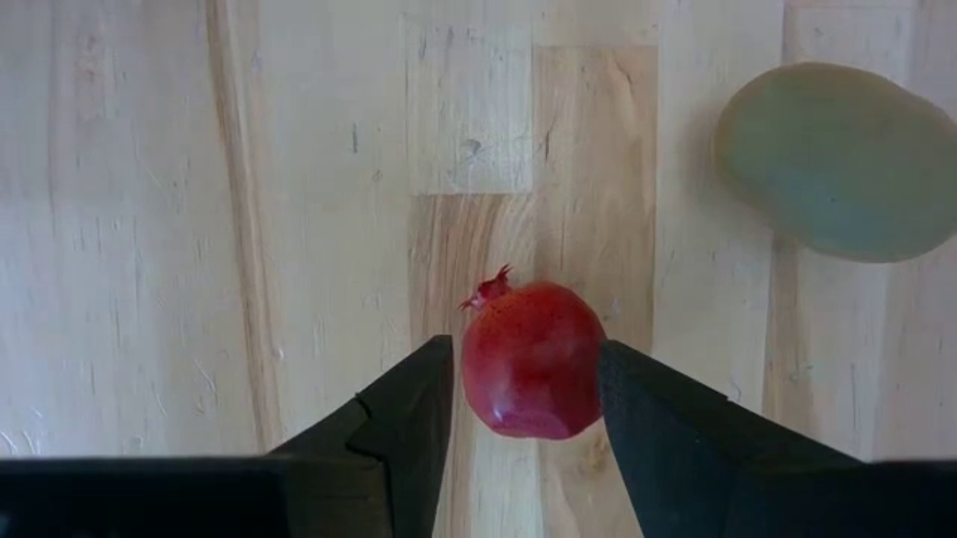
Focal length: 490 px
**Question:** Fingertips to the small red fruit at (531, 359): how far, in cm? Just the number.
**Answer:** 2.1

